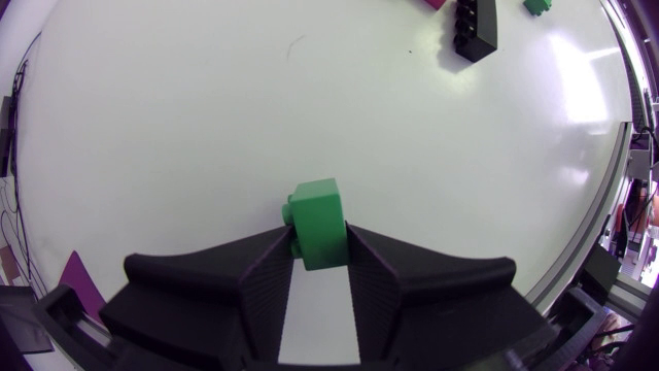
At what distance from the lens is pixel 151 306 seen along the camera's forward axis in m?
0.040

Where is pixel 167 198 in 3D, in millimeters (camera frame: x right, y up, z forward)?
(-113, -23, 148)

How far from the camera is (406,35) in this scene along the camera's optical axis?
0.453 feet

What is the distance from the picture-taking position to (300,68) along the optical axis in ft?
0.463

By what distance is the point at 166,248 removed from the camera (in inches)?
5.93

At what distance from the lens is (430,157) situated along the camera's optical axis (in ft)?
0.467

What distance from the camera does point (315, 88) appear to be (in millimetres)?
142

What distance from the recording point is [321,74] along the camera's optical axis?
5.55 inches

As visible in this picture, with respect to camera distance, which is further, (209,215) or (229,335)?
(209,215)

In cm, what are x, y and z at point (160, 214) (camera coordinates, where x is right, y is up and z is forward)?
(-12.3, -3.7, 14.9)

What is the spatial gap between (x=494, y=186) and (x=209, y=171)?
0.687ft

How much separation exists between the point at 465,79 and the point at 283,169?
14.6 centimetres

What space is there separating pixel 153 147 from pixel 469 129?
9.17 inches

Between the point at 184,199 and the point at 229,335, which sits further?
the point at 184,199

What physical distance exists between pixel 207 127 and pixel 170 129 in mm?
33

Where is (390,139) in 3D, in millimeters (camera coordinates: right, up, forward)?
(46, 18, 142)

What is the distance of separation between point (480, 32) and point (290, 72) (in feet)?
0.431

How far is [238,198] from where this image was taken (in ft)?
0.480

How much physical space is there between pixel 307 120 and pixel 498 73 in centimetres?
16.1

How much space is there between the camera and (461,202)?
0.144m
